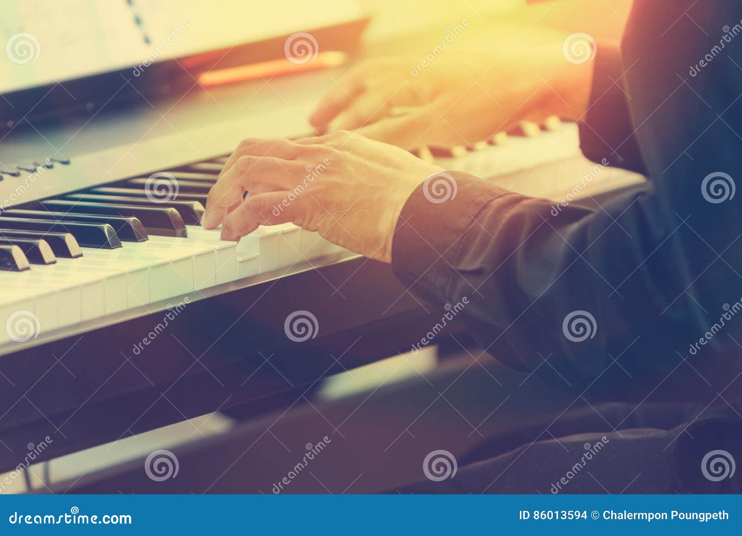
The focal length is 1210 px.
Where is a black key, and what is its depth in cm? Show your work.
Pixel: (141, 213)
Opposite edges: (41, 202), (184, 225)
Size in pixels = √((184 − 41)² + (225 − 202)²) = 145 px
Actual size ≈ 7.5 cm
Depth = focal length × actual size ÷ size in pixels = 1210 × 7.5 ÷ 145 = 62.6 cm
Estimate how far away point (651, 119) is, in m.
0.598
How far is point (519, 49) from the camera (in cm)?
79.4
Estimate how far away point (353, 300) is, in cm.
67.1
